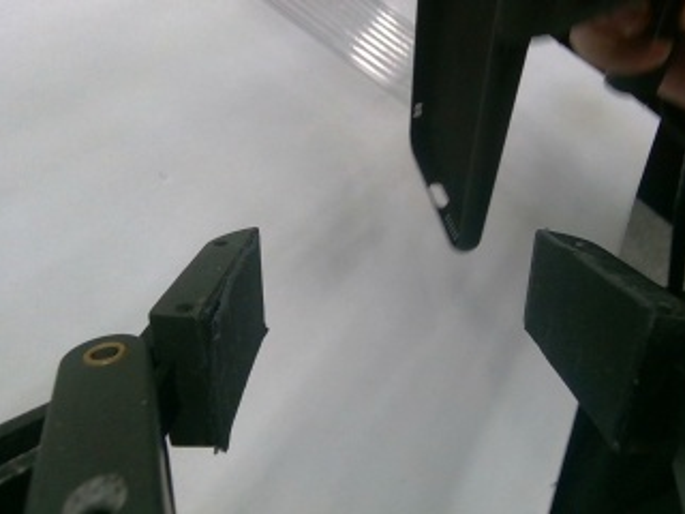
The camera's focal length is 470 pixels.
Give the depth of point (x=296, y=292) relative to the camera. In millimeters, please.
Answer: 231 millimeters
i need the depth for point (x=78, y=403)
In millimeters, please.
Answer: 61 millimeters
dist point (x=266, y=258) to point (x=78, y=403), in millimeters?
Answer: 175 millimeters
